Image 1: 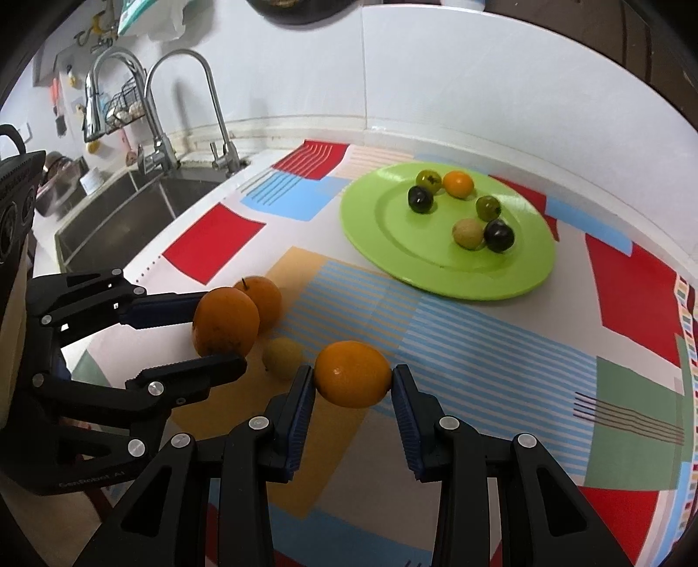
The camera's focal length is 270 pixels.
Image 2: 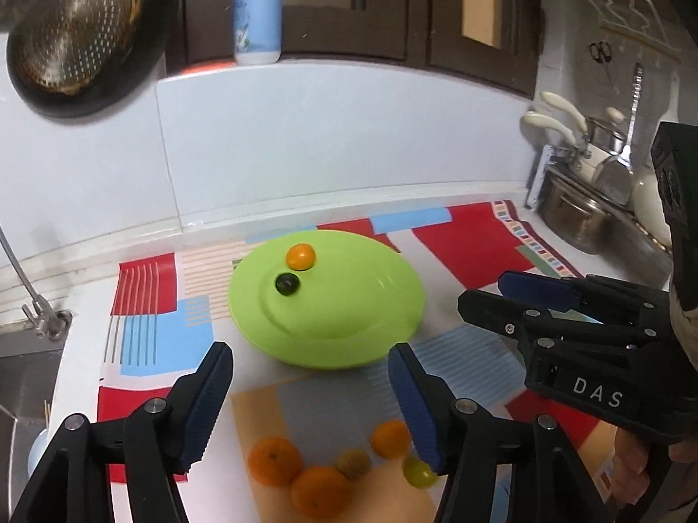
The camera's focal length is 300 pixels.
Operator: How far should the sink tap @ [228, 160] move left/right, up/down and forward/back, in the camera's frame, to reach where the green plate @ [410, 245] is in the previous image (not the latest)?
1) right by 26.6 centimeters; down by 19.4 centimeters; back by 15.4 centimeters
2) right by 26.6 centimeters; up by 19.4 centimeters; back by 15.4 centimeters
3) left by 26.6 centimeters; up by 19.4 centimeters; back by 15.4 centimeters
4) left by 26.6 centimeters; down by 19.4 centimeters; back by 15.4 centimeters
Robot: 1
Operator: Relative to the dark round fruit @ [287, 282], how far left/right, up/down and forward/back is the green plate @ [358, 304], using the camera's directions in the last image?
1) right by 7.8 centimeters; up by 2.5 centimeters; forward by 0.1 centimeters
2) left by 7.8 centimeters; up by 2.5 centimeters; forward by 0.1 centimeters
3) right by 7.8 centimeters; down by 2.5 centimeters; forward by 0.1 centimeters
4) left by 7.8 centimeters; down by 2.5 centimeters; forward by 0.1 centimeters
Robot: 3
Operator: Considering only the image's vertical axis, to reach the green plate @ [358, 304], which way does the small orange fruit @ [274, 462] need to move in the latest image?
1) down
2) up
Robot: 2
